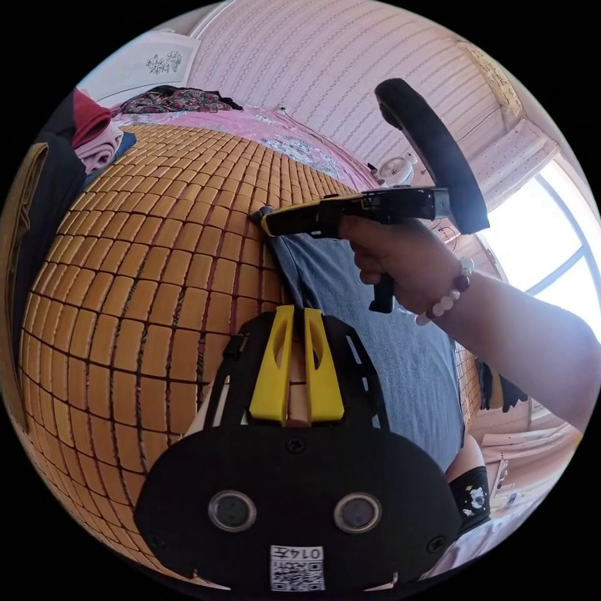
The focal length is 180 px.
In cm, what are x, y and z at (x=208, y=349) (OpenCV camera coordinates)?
(-7.5, 3.4, 12.7)

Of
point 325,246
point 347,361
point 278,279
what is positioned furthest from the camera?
point 325,246

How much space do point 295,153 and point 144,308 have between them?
0.629m

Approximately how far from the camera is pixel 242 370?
7.5 cm

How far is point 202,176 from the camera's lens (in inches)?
7.88

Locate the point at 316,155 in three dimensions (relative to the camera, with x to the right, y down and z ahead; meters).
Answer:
(0.055, -0.608, 0.554)

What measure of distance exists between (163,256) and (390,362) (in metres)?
0.308

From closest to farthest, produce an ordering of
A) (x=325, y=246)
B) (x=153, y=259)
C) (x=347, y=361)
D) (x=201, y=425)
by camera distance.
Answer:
(x=201, y=425), (x=347, y=361), (x=153, y=259), (x=325, y=246)

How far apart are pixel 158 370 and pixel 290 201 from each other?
30.9 cm

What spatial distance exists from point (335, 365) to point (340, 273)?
0.195m

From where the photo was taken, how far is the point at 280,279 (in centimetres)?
19.7

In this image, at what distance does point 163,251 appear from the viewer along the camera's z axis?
0.137 metres

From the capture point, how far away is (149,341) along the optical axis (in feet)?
0.341

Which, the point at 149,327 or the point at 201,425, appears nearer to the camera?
the point at 201,425

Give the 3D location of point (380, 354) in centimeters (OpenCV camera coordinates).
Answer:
(10.9, 6.6, 22.7)

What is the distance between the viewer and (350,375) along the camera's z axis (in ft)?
0.245

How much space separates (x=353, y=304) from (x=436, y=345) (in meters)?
0.276

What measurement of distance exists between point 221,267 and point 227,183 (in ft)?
0.538

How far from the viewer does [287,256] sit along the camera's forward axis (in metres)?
0.207

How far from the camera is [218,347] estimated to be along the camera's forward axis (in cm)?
13.2

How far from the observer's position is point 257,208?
0.225 meters

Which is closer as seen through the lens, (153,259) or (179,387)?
(179,387)
